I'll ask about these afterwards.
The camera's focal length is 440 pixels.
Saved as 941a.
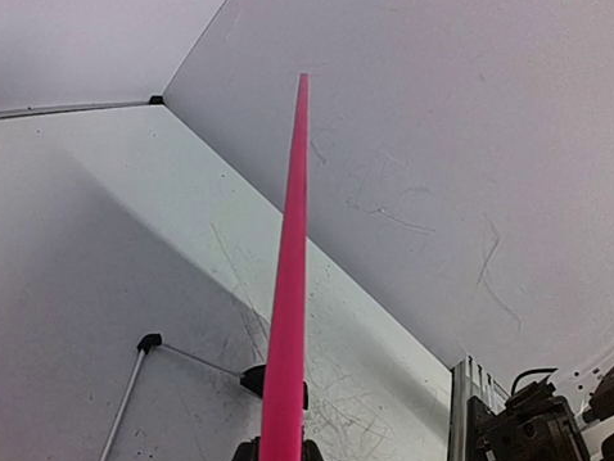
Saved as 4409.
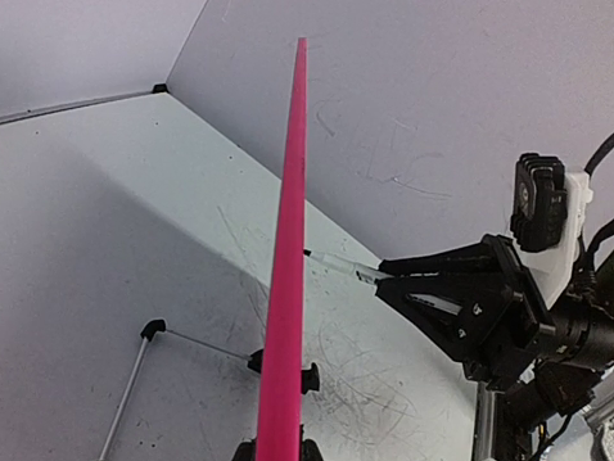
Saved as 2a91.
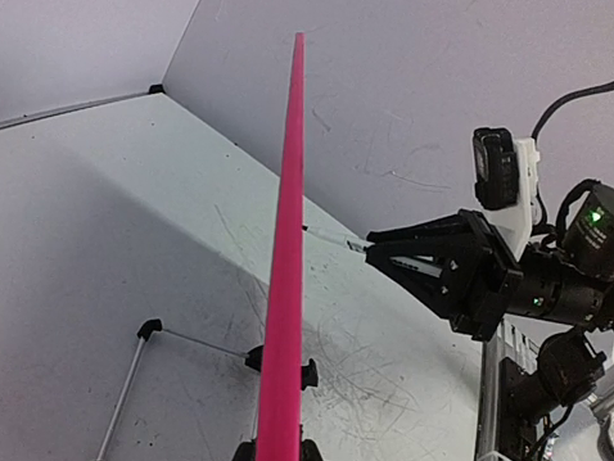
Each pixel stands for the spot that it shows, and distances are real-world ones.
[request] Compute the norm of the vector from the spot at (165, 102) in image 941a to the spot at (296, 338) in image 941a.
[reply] approx 793 mm
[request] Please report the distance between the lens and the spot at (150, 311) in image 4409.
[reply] I'd say 384 mm.
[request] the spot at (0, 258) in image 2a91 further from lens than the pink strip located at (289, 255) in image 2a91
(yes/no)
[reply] yes
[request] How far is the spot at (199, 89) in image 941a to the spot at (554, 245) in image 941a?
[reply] About 669 mm apart.
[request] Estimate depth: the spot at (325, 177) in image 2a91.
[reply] It's about 723 mm away.
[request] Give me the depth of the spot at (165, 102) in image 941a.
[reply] Around 778 mm.
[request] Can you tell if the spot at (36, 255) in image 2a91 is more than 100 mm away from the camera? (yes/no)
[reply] yes
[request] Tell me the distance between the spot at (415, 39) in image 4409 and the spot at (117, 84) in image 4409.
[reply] About 482 mm.
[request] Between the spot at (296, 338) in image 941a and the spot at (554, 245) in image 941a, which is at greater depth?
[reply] the spot at (554, 245) in image 941a
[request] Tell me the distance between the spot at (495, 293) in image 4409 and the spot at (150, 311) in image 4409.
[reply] Looks like 295 mm.
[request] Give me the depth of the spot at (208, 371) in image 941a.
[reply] Looks like 386 mm.
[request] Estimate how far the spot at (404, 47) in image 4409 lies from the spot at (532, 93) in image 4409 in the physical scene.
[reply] The distance is about 206 mm.
